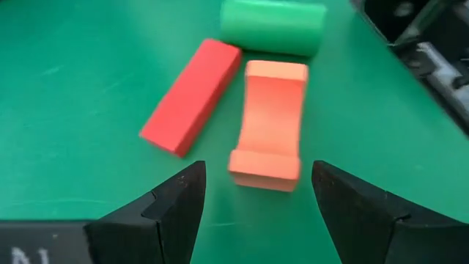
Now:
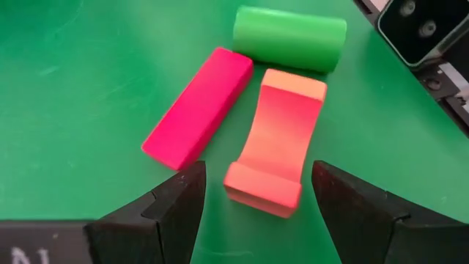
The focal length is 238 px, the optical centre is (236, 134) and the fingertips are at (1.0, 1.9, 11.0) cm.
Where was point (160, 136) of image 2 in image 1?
[157, 123]
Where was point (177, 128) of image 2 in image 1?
[172, 115]
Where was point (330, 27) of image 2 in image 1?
[311, 13]
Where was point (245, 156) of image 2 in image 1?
[243, 141]
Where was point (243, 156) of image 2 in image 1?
[241, 142]
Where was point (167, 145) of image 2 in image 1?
[163, 131]
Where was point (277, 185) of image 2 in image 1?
[276, 163]
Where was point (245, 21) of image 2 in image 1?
[232, 13]
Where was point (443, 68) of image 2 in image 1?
[422, 46]
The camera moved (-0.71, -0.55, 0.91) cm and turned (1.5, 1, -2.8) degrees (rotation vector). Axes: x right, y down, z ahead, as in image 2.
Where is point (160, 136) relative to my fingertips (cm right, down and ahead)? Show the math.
Match in image 1: (157, 123)
Lens distortion: small
Corrected for the turn = (157, 123) rotated by (-1.5, -1, 2.8) degrees = (153, 125)
Shift in y = 125 - 136 = -11 px
Pixels from centre = 125 - 134 = -9 px
Depth = (focal length · move down - pixels from centre · move ahead) / shift = (238 · (-0.55) - (-9) · 0.91) / (-11) = (-130.9 - (-8.19)) / (-11) = -122.71 / (-11) = 11.2 cm
Right of the camera = (x - centre x) · depth / focal length = (160 - 236) · 11.2 / 238 = -3.6 cm
Down from the camera = (y - centre y) · depth / focal length = (136 - 134) · 11.2 / 238 = 0.1 cm
Offset = (right, down, depth) - fingertips = (-3.6, 0.1, 11.2) - (1.0, 1.9, 11.0) = (-4.6, -1.8, 0.2) cm
If I closed now, would that point be between the fingertips? maybe
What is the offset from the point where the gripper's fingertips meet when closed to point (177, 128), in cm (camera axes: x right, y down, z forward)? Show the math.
Match in image 1: (172, 115)
Lens distortion: small
Corrected for the turn = (172, 115) rotated by (-1.5, -1, 2.8) degrees = (169, 118)
Shift in y = 118 - 128 = -10 px
Pixels from centre = 118 - 134 = -16 px
Depth = (focal length · move down - pixels from centre · move ahead) / shift = (238 · (-0.55) - (-16) · 0.91) / (-10) = (-130.9 - (-14.56)) / (-10) = -116.34 / (-10) = 11.6 cm
Right of the camera = (x - centre x) · depth / focal length = (177 - 236) · 11.6 / 238 = -2.9 cm
Down from the camera = (y - centre y) · depth / focal length = (128 - 134) · 11.6 / 238 = -0.3 cm
Offset = (right, down, depth) - fingertips = (-2.9, -0.3, 11.6) - (1.0, 1.9, 11.0) = (-3.9, -2.2, 0.6) cm
If I closed now, would that point be between the fingertips? no
